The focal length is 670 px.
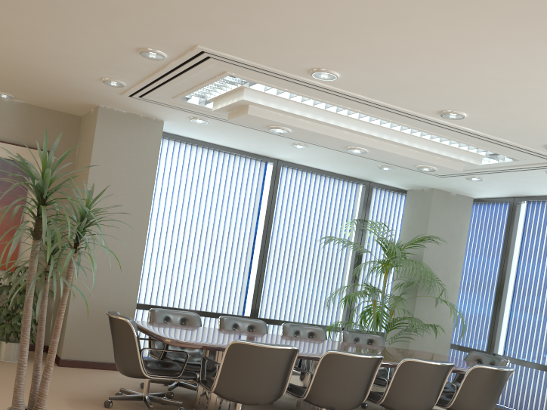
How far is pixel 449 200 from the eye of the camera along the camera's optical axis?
10180 millimetres

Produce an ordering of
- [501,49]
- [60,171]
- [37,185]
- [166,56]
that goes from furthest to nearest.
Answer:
[60,171] > [166,56] > [501,49] > [37,185]

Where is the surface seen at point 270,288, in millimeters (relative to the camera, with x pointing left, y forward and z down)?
(37, 9573, 1201)

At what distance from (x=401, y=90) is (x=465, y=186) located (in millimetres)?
4386

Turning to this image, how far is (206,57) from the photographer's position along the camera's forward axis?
536cm

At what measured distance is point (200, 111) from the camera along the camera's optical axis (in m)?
7.25

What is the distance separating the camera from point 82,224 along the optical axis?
382 centimetres

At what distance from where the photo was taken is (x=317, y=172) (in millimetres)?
9866

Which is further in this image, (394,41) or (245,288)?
(245,288)

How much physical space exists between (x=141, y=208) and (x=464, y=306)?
17.6ft

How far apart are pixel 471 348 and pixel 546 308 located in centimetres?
132

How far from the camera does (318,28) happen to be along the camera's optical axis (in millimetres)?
4487

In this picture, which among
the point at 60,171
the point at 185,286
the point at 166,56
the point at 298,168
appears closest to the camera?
the point at 166,56

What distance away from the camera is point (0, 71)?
6.83 metres

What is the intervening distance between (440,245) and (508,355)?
186 centimetres

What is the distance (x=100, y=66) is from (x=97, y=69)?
0.11m

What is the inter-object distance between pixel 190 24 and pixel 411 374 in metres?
3.59

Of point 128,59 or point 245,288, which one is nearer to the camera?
point 128,59

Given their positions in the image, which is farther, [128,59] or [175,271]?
[175,271]

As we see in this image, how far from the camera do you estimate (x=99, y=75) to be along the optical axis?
6452 millimetres

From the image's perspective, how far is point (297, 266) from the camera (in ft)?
32.3

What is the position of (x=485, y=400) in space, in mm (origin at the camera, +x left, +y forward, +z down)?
(-2107, 6545, 1942)

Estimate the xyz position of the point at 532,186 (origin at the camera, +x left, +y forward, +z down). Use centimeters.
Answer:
(-333, 882, -22)
